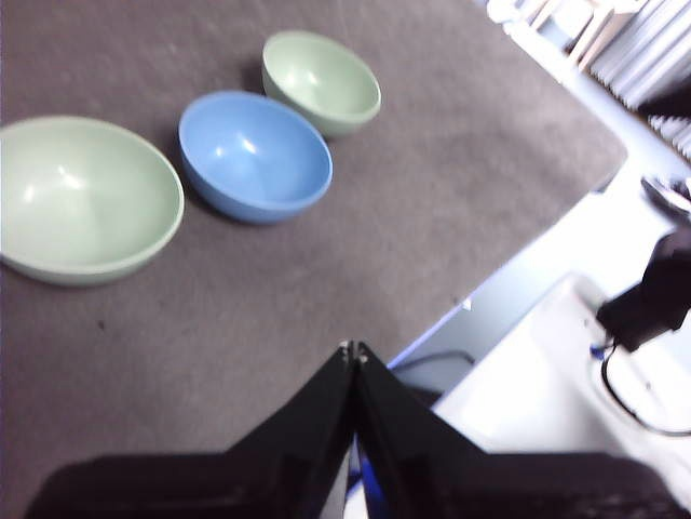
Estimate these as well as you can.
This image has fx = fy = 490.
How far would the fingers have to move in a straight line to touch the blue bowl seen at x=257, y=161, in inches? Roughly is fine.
15 inches
